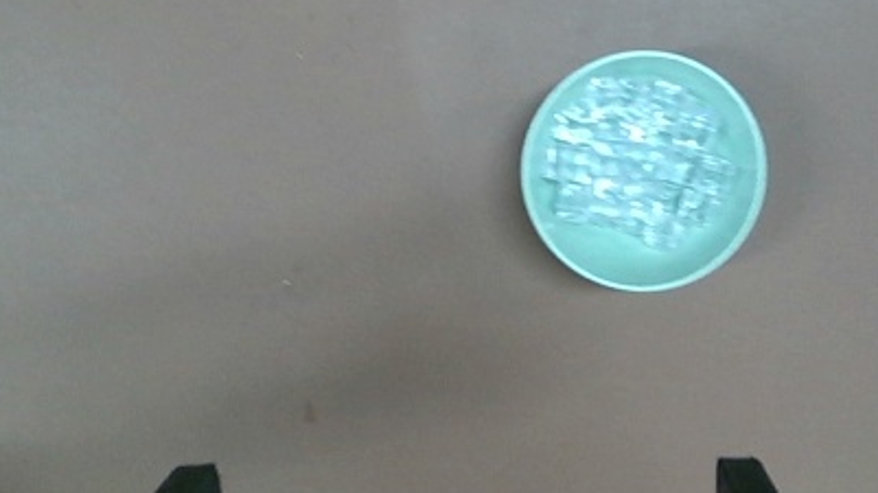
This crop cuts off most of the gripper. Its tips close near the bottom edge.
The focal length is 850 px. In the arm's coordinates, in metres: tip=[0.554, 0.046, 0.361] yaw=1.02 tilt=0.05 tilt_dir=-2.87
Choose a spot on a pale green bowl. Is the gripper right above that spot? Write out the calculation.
Pale green bowl: pixel (552, 231)
Going straight down, the gripper lands at: (527, 216)
Gap right in the image ≈ 0.016 m
Gap up in the image ≈ -0.003 m
Image right, in the arm's axes = (cos(yaw), sin(yaw)) = (cos(1.02), sin(1.02)) = (0.523, 0.852)
Image up, in the arm's axes = (-sin(yaw), cos(yaw)) = (-0.852, 0.523)
Move = gap right × image right + gap up × image up = 0.016 × (0.523, 0.852) + (-0.003) × (-0.852, 0.523) = (0.011, 0.012) m
New position = tip + move = (0.554, 0.046) + (0.011, 0.012) = (0.565, 0.058) m
Distance to move = √(0.011² + 0.012²) = 0.016 m
Lined up (within 0.02 m)? 0.016 < 0.02, so yes
